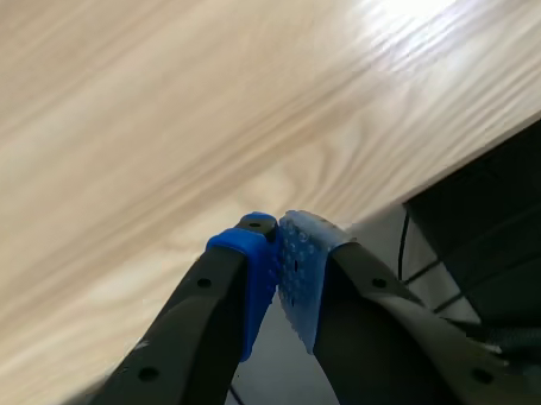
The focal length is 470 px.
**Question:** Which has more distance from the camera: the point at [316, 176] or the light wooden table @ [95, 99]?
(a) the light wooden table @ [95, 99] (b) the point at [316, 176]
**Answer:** a

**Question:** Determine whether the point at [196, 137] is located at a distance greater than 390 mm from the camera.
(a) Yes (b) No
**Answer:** b

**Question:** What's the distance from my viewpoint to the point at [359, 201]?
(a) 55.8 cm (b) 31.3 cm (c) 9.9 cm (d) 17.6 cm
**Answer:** d

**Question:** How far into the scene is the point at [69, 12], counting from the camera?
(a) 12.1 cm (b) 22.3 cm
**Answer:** b

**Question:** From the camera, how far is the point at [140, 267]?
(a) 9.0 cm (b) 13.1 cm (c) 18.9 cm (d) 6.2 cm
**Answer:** c

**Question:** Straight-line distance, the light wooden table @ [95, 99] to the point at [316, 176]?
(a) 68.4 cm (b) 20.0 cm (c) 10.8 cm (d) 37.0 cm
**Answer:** c

